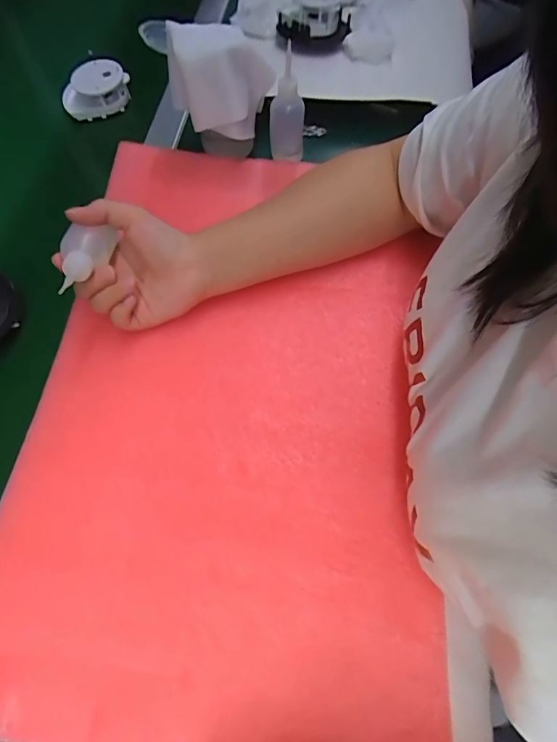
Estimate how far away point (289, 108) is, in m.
0.42
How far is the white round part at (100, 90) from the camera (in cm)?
50.0
